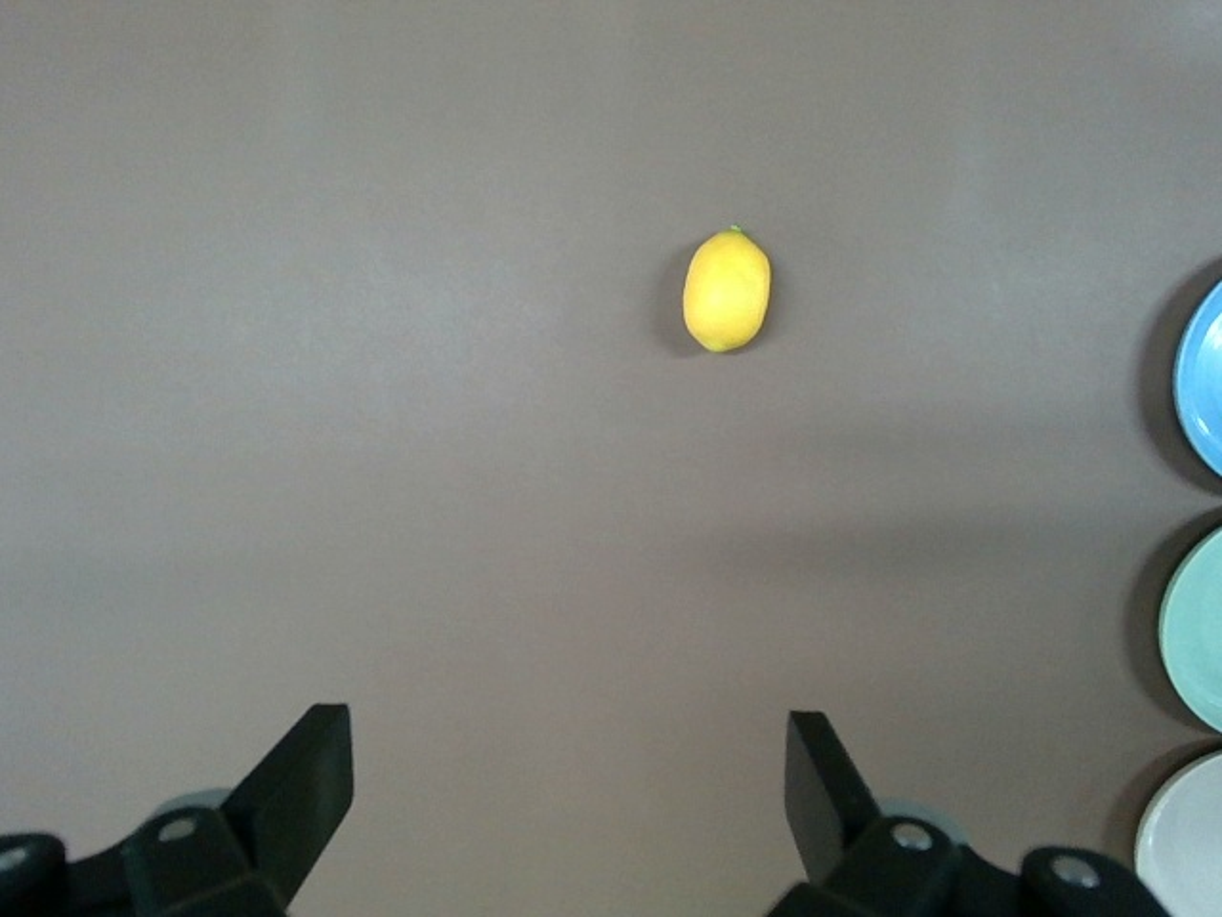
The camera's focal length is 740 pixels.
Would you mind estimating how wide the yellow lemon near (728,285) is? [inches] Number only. 2.3
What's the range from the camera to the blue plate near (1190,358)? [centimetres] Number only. 55.3
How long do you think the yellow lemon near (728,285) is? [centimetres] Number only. 9.3
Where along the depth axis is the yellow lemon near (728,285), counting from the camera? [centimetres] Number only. 52.1
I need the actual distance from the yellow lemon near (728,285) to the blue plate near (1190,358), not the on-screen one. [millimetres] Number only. 358
